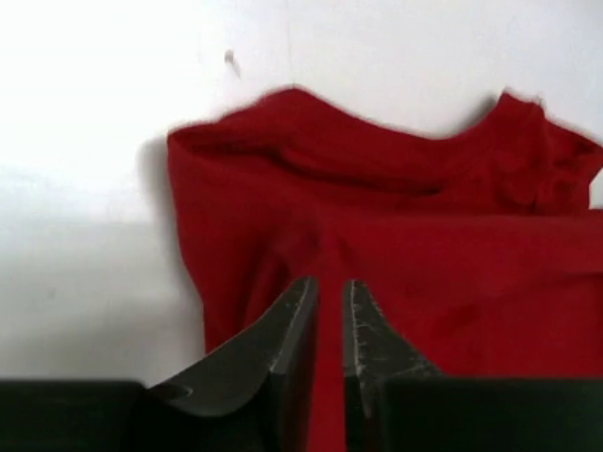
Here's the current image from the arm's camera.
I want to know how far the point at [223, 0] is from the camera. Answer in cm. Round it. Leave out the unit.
23
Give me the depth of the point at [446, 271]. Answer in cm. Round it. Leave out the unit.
26
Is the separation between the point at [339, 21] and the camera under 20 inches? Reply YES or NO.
YES
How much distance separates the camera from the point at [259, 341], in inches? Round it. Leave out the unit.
4
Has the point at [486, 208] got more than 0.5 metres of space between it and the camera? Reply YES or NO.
NO
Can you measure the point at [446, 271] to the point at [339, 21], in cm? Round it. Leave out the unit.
13
